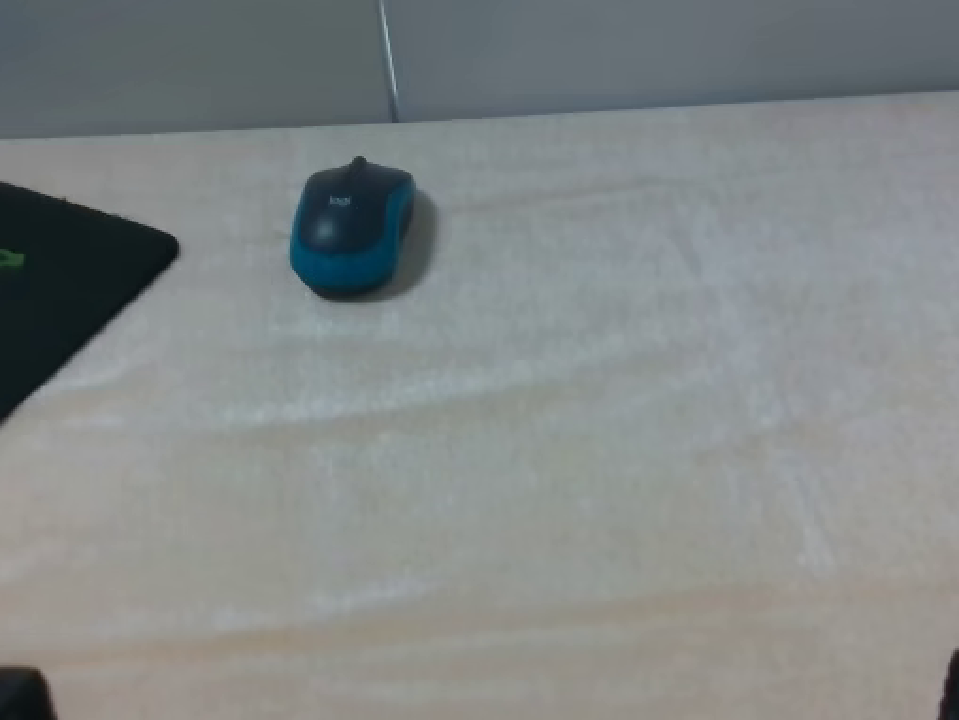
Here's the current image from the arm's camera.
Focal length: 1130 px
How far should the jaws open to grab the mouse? 5.3 centimetres.
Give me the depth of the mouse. 55.2 centimetres.
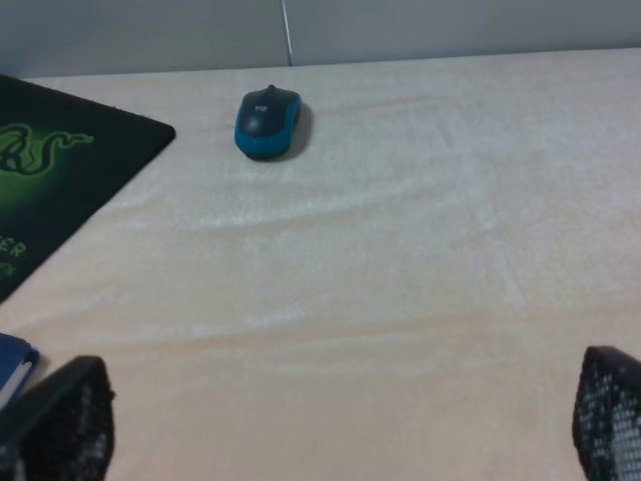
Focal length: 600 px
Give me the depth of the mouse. 55.2 centimetres.
